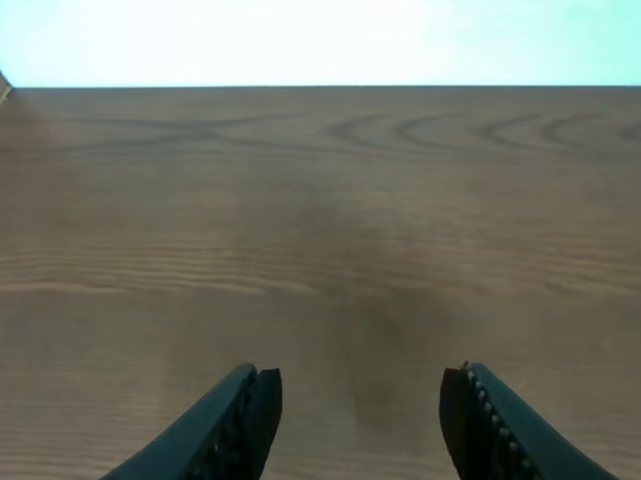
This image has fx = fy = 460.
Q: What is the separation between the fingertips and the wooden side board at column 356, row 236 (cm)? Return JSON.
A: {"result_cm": 43.7}
